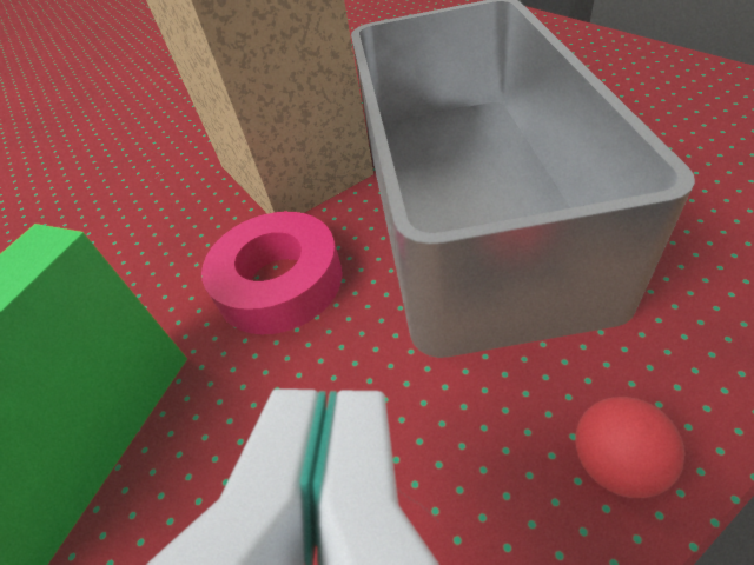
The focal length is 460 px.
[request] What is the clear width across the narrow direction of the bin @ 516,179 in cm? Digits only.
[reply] 9
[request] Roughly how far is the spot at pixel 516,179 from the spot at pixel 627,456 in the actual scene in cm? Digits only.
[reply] 16
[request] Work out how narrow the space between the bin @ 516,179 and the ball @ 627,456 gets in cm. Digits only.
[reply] 4
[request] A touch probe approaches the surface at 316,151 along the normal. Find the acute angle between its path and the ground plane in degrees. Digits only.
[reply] 0
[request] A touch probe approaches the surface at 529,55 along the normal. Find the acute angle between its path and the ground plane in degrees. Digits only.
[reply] 0
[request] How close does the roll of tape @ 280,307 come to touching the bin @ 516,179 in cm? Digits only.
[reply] 3
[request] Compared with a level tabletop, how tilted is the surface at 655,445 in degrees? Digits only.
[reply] 24
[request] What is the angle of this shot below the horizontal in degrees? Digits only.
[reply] 48
